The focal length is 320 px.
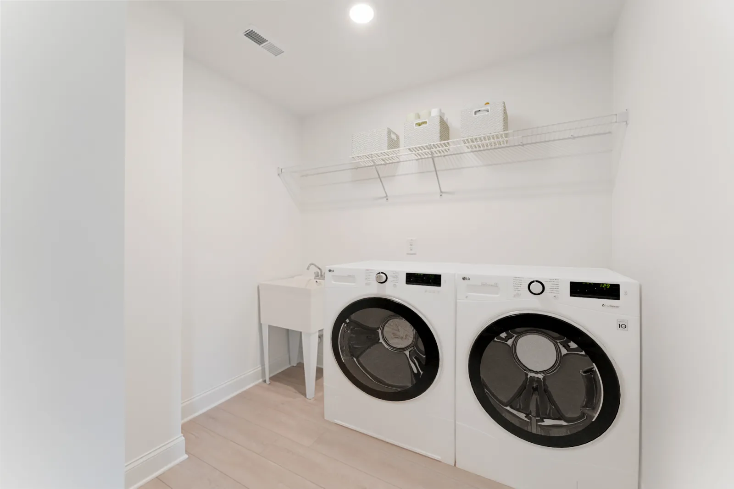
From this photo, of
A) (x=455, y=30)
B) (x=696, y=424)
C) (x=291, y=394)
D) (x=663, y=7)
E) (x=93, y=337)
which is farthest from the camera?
(x=291, y=394)

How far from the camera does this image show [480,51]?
1.83 m

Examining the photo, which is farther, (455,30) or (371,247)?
(371,247)

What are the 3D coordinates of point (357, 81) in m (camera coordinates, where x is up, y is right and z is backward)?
(1.10, -0.07, -2.16)

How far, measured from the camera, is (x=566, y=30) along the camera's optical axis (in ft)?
5.45

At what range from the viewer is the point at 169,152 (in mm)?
1434

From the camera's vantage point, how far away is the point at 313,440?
1630mm

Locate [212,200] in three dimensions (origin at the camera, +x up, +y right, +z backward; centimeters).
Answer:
(28, -96, -198)

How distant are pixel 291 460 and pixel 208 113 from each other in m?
1.98

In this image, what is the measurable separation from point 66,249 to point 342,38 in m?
1.86

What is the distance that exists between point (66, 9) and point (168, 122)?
1422 mm

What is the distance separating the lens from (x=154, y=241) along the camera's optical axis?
4.53 ft

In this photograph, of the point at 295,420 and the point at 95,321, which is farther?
the point at 295,420

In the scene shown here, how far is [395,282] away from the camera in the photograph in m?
1.59

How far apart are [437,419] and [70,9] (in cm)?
168

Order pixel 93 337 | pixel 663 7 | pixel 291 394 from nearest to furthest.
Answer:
pixel 93 337 < pixel 663 7 < pixel 291 394

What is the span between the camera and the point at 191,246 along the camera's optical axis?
1862mm

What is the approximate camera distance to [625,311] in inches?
45.9

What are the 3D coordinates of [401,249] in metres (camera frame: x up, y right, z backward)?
(-0.04, 0.25, -2.27)

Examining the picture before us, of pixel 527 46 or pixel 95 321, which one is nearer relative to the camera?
pixel 95 321

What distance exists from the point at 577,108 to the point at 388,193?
1214 millimetres

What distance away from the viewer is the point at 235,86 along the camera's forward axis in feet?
7.07

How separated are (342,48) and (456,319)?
158 cm
